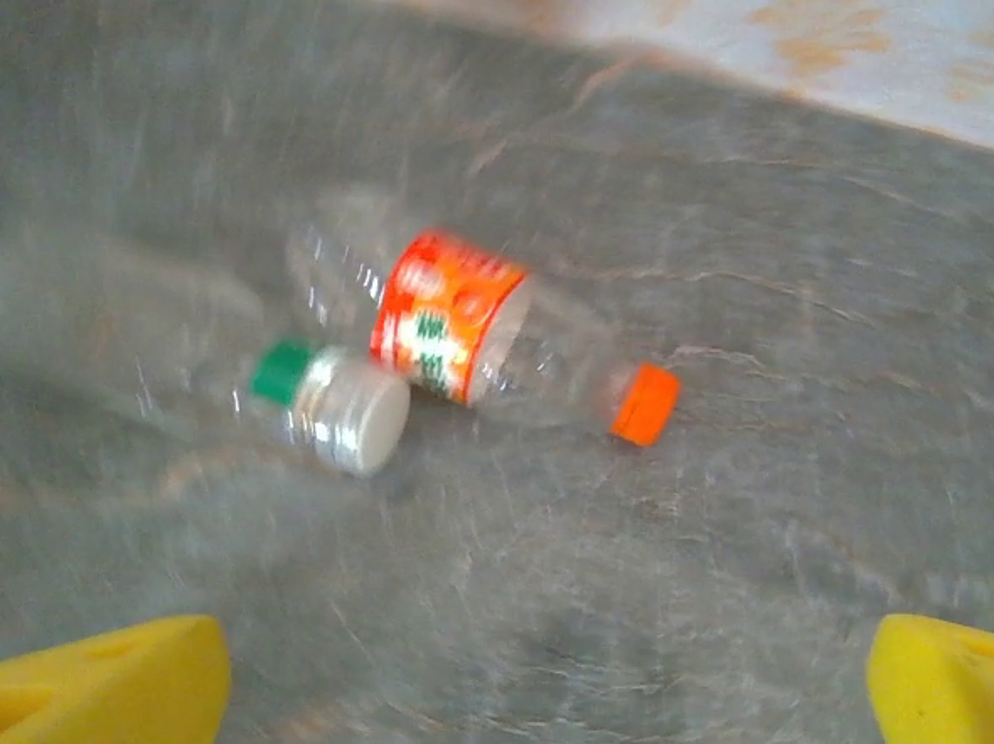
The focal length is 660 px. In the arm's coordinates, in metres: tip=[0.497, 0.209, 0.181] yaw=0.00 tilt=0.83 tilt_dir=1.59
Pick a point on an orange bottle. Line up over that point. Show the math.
Orange bottle: at (447, 320)
Where the gripper would land: (557, 653)
Error right in the image ≈ -0.038 m
Error up in the image ≈ 0.109 m
Image right, in the arm's axes = (cos(yaw), sin(yaw)) = (cos(0.00), sin(0.00)) = (1.000, 0.000)
Image up, in the arm's axes = (-sin(yaw), cos(yaw)) = (0.000, 1.000)
Move = error right × image right + error up × image up = -0.038 × (1.000, 0.000) + 0.109 × (0.000, 1.000) = (-0.038, 0.109) m
Target = tip + move = (0.497, 0.209) + (-0.038, 0.109) = (0.459, 0.318) m
Length of the move = √((-0.038)² + 0.109²) = 0.115 m
Lined up to begin with (within 0.02 m)? 0.115 ≥ 0.02, so no
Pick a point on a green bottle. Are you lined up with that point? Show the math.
Green bottle: at (329, 406)
Where the gripper would land: (557, 653)
Error right in the image ≈ -0.079 m
Error up in the image ≈ 0.080 m
Image right, in the arm's axes = (cos(yaw), sin(yaw)) = (cos(0.00), sin(0.00)) = (1.000, 0.000)
Image up, in the arm's axes = (-sin(yaw), cos(yaw)) = (0.000, 1.000)
Move = error right × image right + error up × image up = -0.079 × (1.000, 0.000) + 0.080 × (0.000, 1.000) = (-0.079, 0.080) m
Target = tip + move = (0.497, 0.209) + (-0.079, 0.080) = (0.418, 0.289) m
Length of the move = √((-0.079)² + 0.080²) = 0.112 m
Lined up (within 0.02 m)? 0.112 ≥ 0.02, so no
